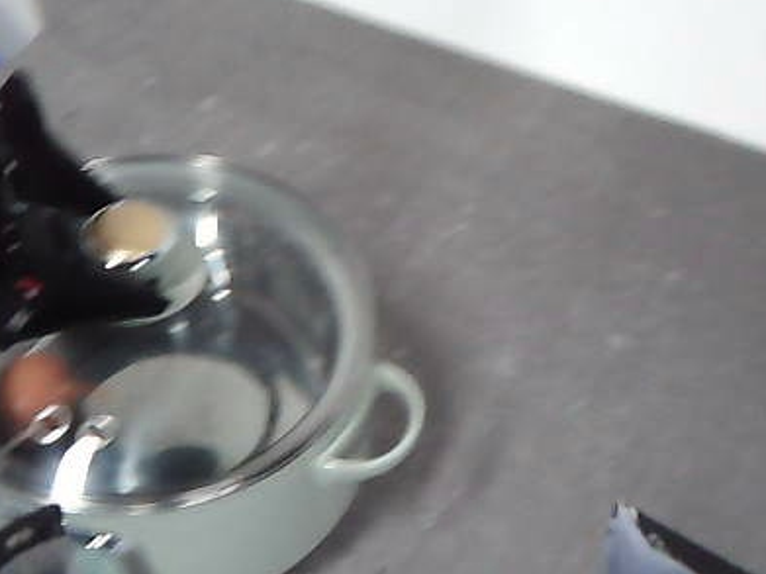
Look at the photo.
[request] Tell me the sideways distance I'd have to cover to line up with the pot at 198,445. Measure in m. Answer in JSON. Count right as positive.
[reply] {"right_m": -0.086}
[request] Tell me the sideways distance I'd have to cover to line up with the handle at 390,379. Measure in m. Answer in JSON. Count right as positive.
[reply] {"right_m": 0.026}
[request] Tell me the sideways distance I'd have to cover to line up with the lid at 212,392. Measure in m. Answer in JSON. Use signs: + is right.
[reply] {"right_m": -0.081}
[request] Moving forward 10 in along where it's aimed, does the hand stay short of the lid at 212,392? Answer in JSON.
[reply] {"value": true}
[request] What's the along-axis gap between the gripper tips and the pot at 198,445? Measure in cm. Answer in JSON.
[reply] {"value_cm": 36.1}
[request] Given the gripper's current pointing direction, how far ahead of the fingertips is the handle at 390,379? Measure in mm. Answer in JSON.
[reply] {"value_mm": 311}
